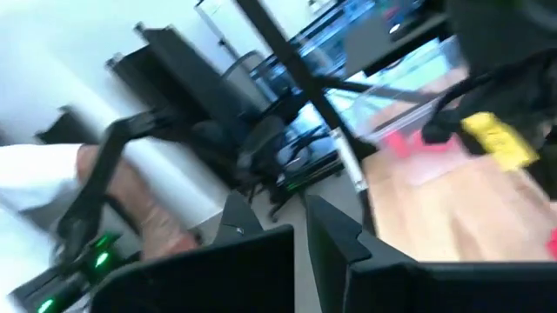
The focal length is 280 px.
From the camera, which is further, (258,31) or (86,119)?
(86,119)

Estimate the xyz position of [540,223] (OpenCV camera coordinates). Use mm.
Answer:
(320, 83, 350)

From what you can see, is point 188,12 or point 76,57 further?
point 188,12

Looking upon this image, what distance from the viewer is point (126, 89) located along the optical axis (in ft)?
8.855

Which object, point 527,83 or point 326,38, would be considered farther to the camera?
point 326,38

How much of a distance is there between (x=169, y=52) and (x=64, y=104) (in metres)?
1.110

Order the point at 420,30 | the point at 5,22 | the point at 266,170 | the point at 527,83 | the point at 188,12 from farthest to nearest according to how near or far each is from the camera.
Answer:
1. the point at 188,12
2. the point at 5,22
3. the point at 420,30
4. the point at 266,170
5. the point at 527,83

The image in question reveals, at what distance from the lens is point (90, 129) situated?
2.694 meters

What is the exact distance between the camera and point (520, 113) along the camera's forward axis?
176 millimetres

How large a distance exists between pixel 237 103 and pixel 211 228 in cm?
134.1

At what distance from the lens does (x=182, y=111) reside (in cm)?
270.6

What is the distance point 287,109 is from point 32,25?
2.248 m

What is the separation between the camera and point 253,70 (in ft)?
8.873

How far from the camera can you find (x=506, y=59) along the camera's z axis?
17.8cm

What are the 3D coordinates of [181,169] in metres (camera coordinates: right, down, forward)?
(-1.057, 0.138, 2.904)

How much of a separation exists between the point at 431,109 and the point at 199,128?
1.871 meters

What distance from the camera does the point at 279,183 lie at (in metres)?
0.796

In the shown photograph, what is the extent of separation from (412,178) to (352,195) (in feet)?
0.482

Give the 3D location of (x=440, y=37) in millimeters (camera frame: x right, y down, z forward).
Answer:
(498, -378, 891)

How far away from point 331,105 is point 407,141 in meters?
0.210

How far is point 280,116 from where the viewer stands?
2553mm

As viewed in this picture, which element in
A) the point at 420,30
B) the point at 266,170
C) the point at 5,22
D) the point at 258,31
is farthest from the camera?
the point at 5,22

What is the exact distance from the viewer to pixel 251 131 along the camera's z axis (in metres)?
2.405
